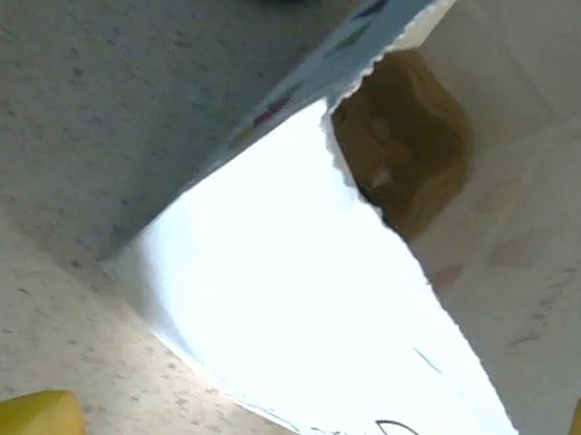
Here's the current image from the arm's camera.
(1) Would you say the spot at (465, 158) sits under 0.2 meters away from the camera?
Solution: no
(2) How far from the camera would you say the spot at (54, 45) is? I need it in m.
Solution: 0.320 meters
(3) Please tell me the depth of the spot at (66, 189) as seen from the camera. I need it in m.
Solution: 0.311 meters
